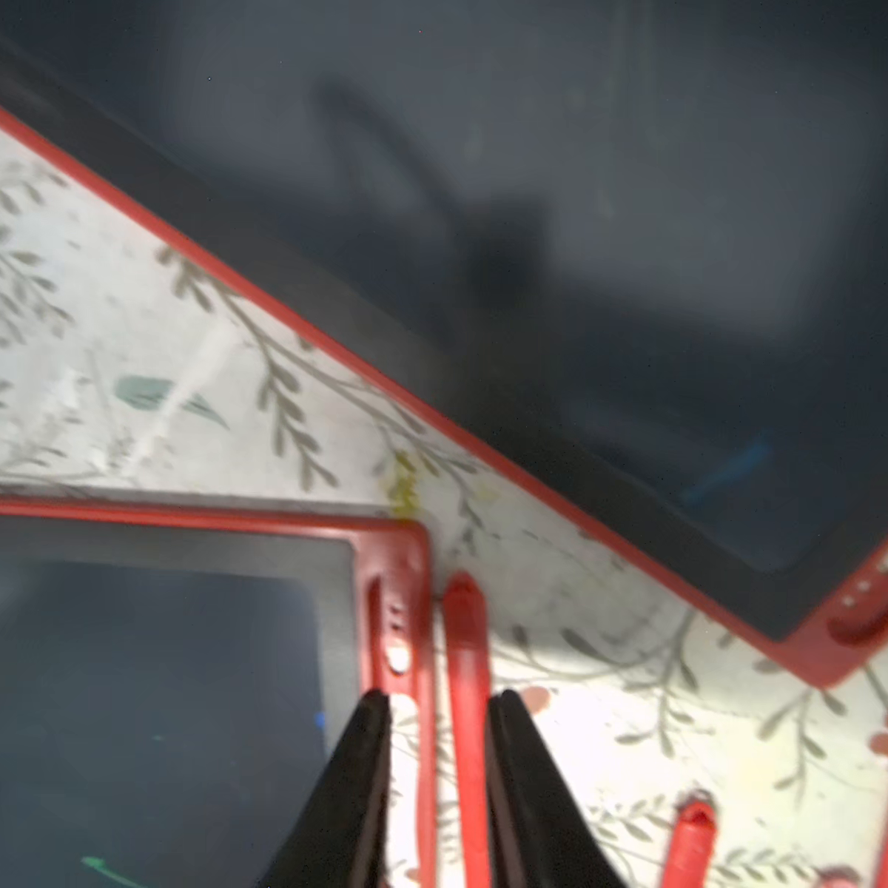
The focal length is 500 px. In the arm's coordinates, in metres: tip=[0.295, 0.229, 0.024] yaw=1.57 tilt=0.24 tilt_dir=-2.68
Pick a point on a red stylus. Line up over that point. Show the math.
Red stylus: pixel (465, 638)
Spot straight below the gripper: (455, 671)
Offset right in the image ~ 0.002 m
Offset up in the image ~ 0.008 m
Image right, in the arm's axes = (cos(yaw), sin(yaw)) = (cos(1.57), sin(1.57)) = (0.001, 1.000)
Image up, in the arm's axes = (-sin(yaw), cos(yaw)) = (-1.000, 0.001)
Move = offset right * image right + offset up * image up = 0.002 * (0.001, 1.000) + 0.008 * (-1.000, 0.001) = (-0.008, 0.002) m
Target = tip + move = (0.295, 0.229) + (-0.008, 0.002) = (0.287, 0.231) m
Distance to move = sqrt((-0.008)**2 + 0.002**2) = 0.008 m
Lined up before moving (within 0.02 m)? 0.008 < 0.02, so yes
